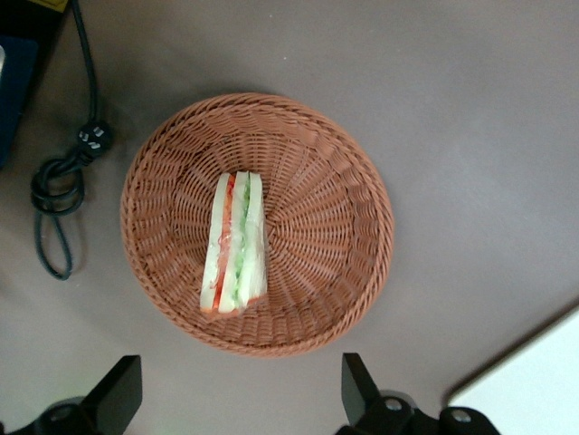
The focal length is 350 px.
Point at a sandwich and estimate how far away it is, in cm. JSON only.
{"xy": [234, 244], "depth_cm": 33.9}
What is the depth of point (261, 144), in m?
0.387
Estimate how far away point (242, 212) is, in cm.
35.5
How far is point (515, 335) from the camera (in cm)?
43.2
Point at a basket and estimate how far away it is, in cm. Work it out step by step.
Position in the image: (317, 227)
Opposite edges: (159, 127), (354, 323)
Span in the image = √((354 − 159)² + (323 − 127)²) = 276 px
True span ≈ 29.1 cm
Depth = focal length × true span / span in the image = 350 × 29.1 / 276 = 36.9 cm
